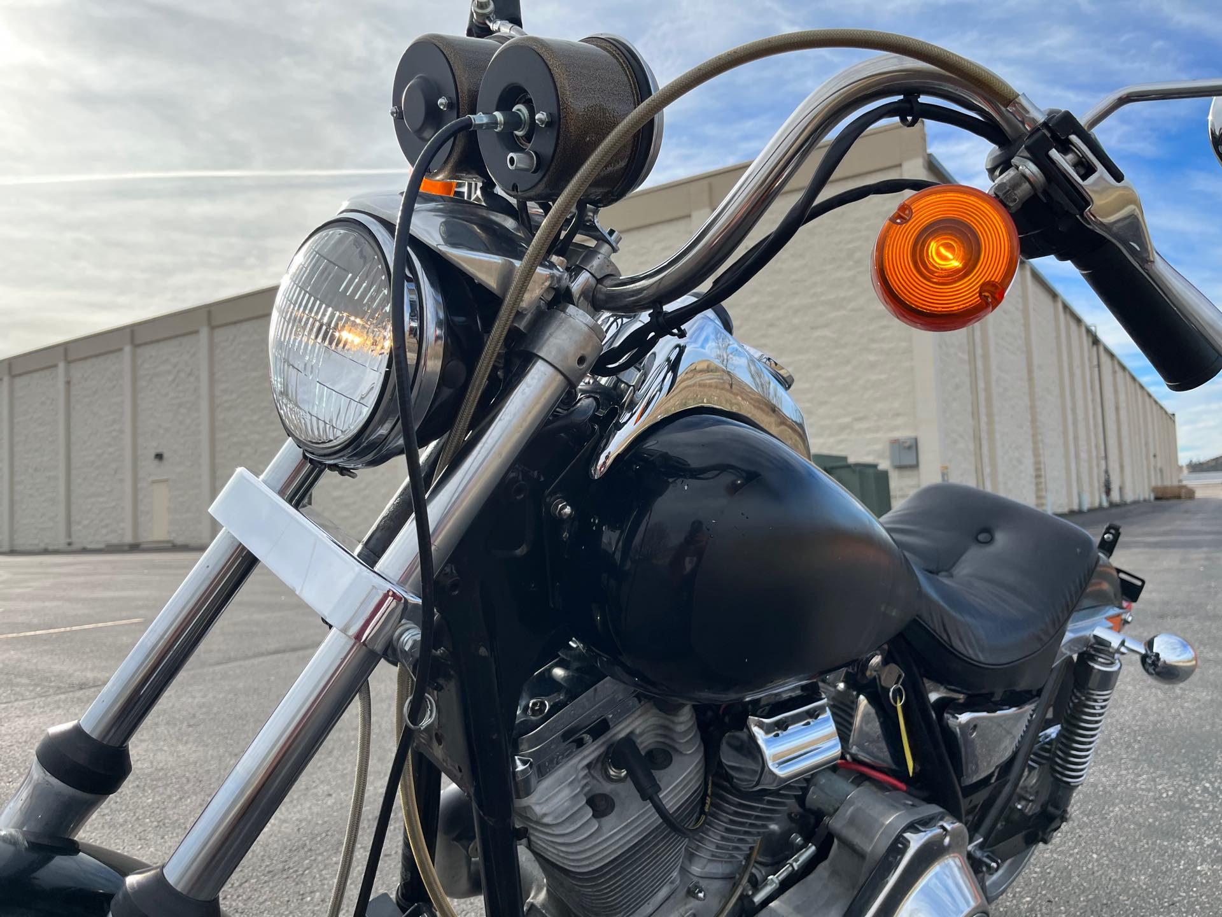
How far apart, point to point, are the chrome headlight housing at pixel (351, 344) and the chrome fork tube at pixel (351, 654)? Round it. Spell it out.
twenty centimetres
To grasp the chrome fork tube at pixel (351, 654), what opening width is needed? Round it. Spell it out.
three centimetres
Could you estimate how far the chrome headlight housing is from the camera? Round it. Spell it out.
eighty-three centimetres
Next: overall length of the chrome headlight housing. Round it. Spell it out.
sixteen centimetres
